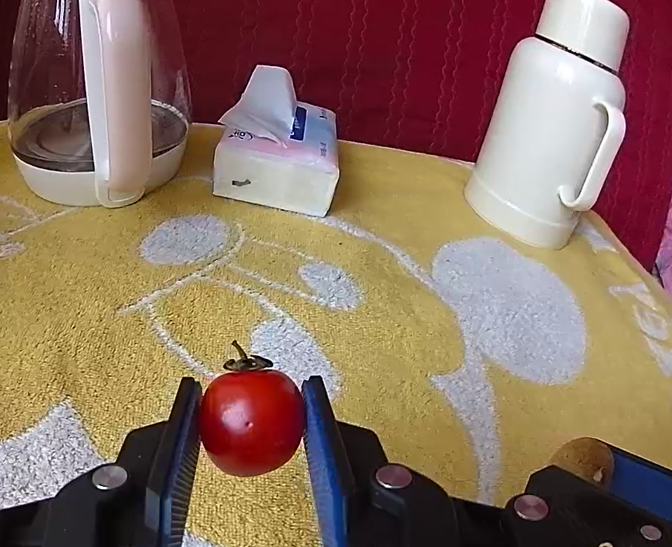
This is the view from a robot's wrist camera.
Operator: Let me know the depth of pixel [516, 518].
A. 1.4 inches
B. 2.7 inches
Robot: B.
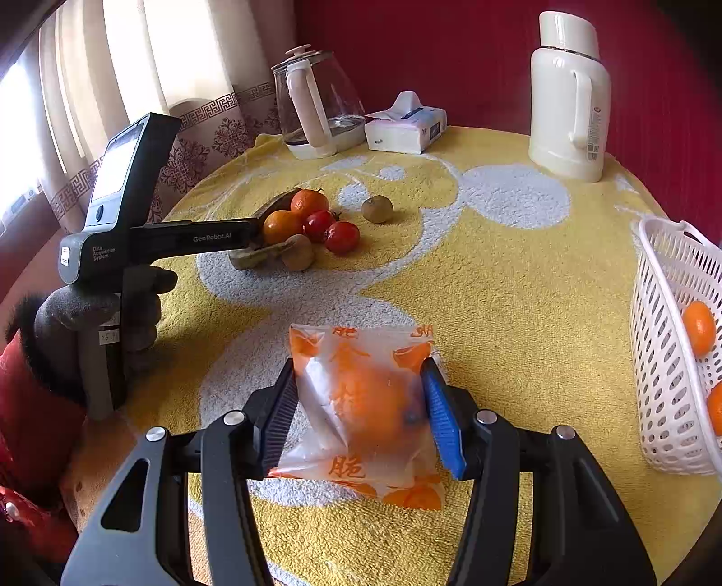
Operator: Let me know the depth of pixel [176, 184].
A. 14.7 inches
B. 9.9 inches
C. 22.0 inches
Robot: C.
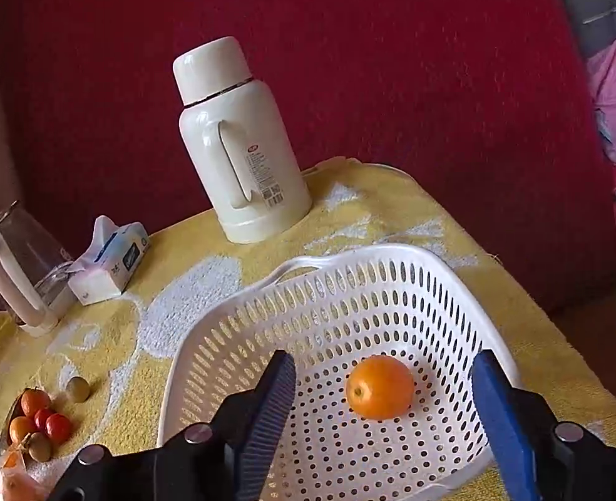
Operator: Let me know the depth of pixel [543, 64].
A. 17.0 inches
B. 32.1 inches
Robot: B.
